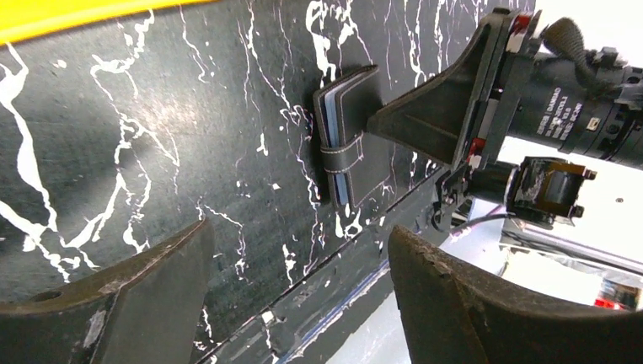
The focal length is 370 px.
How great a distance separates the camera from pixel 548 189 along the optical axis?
463 mm

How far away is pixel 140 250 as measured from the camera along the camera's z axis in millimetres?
201

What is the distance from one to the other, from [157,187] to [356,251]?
9.20 inches

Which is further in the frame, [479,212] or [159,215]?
[479,212]

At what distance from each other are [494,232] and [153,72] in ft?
2.46

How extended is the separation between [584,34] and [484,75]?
1.800 ft

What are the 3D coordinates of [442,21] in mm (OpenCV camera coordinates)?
(129, -172, 394)

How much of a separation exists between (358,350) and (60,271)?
1.167 feet

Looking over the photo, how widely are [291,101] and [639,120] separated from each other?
20.6 cm

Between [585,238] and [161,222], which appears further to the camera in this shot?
[585,238]

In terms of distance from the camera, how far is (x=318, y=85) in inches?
10.87

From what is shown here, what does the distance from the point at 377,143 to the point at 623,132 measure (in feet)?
0.55

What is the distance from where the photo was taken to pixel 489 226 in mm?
729

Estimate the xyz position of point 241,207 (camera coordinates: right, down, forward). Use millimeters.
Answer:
(-55, 18, 248)

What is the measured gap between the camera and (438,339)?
0.09 meters

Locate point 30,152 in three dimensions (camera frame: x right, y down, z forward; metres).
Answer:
(-0.127, -0.013, 0.151)

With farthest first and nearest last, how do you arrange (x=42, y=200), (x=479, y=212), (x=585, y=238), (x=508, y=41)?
(x=585, y=238) > (x=479, y=212) > (x=508, y=41) > (x=42, y=200)

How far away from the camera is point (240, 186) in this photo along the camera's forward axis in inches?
9.59

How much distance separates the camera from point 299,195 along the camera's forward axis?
0.954 feet

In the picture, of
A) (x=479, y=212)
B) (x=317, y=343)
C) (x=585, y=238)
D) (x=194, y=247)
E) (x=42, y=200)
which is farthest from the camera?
(x=585, y=238)

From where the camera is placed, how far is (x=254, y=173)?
25.0 centimetres

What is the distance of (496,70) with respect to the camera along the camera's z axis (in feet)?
0.73
